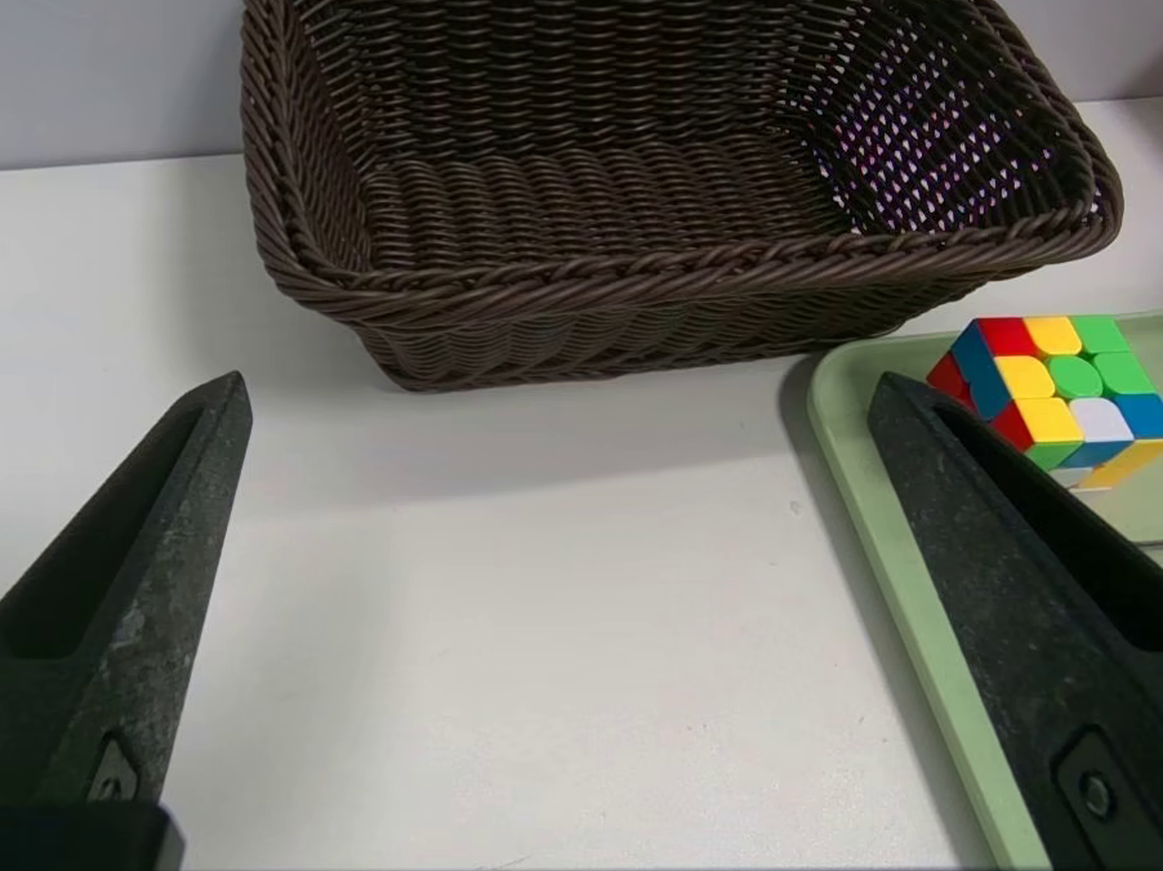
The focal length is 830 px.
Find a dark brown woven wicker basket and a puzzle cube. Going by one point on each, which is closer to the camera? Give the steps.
Dark brown woven wicker basket: at (615, 166), depth ≈ 41.2 cm
Puzzle cube: at (1045, 373), depth ≈ 29.3 cm
Depths: 29.3 < 41.2
Closer to the camera: puzzle cube
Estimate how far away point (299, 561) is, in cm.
30.6
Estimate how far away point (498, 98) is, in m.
0.398
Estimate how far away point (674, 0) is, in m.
0.374
